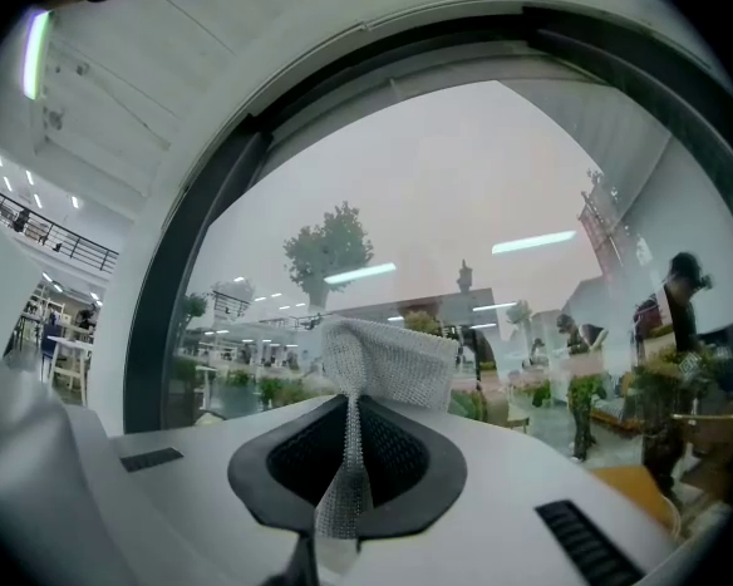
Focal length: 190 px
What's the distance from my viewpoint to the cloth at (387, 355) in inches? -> 3.7
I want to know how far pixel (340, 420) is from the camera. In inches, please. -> 3.2
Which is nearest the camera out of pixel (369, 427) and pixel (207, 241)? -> pixel (369, 427)
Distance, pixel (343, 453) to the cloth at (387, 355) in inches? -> 2.2
